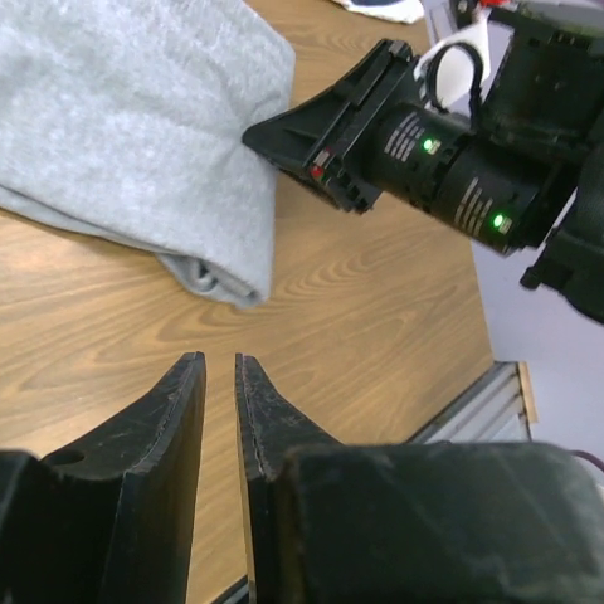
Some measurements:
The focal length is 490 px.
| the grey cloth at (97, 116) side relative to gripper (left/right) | Left. |
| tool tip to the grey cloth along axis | 0.189 m. |
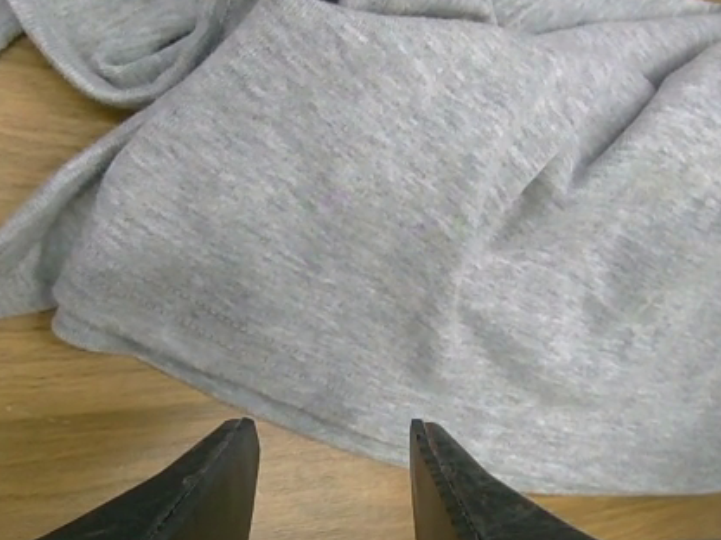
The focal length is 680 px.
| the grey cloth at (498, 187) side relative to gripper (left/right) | Right. |
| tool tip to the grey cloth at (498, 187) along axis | 0.080 m. |
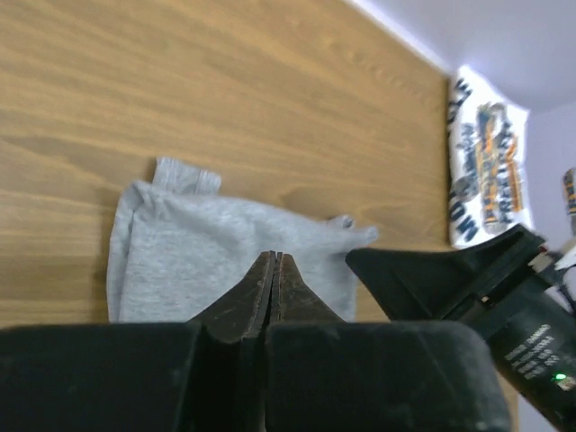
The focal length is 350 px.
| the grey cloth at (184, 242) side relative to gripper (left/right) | Left. |
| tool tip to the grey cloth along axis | 0.058 m. |
